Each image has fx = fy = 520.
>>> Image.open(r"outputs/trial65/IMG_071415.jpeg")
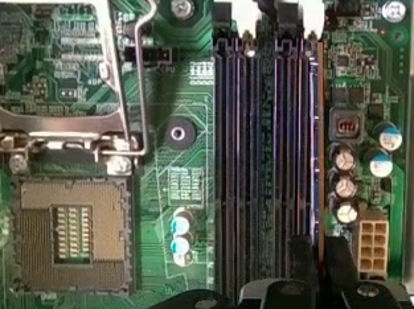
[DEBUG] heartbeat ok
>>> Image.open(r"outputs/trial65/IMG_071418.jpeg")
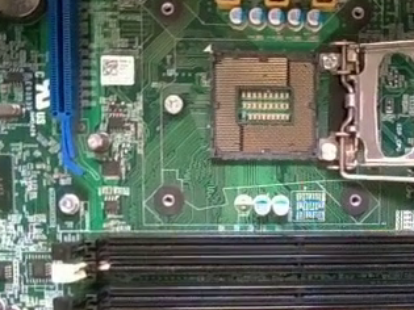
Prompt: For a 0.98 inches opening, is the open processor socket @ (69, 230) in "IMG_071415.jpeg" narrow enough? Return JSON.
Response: {"value": false}

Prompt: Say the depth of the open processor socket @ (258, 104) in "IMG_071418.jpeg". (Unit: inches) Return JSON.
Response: {"value_in": 8.1}

